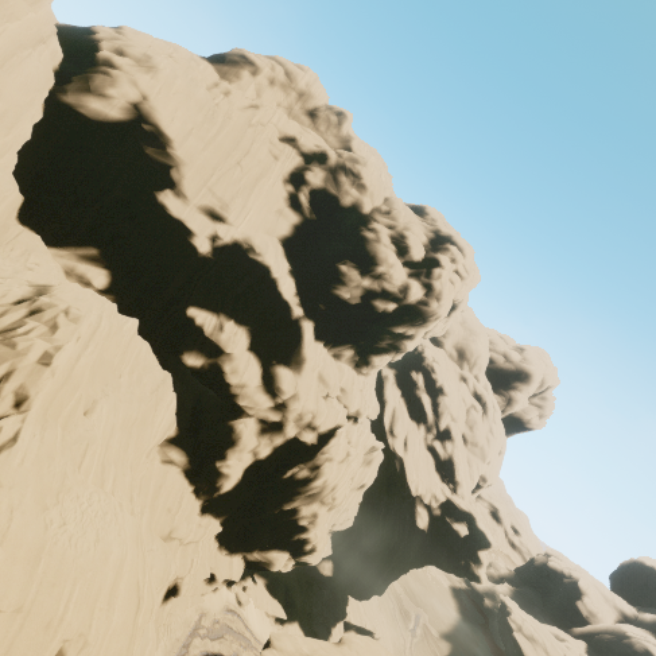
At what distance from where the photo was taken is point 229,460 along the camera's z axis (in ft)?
101

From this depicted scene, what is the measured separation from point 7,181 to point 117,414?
13851mm

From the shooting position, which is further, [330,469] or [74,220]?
[330,469]

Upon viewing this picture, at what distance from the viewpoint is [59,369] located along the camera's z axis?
1766 centimetres

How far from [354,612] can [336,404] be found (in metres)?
34.8

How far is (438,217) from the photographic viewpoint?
46666 mm

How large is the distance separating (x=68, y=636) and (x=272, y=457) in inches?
797

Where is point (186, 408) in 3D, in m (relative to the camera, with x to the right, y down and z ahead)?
(-10.40, 5.89, 31.59)

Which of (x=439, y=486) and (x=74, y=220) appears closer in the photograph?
(x=74, y=220)

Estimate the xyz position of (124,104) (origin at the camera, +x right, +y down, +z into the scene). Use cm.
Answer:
(-1352, -1491, 2804)

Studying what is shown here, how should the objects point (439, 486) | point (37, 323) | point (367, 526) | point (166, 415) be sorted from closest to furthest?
point (37, 323), point (166, 415), point (367, 526), point (439, 486)

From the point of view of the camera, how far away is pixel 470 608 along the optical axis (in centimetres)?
8091

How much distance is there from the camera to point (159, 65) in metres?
30.2

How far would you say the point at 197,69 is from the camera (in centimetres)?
3547

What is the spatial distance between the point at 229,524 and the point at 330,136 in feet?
123

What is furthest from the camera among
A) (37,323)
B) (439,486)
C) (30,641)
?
(439,486)

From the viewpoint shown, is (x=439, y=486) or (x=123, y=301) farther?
(x=439, y=486)

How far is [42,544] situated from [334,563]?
39125mm

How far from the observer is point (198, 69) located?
35.7 meters

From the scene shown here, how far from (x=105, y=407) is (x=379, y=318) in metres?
23.2

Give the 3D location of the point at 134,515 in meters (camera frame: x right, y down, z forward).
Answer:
(-8.97, 8.62, 19.91)

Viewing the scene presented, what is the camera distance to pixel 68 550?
47.1 ft

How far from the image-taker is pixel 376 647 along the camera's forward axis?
31409 mm
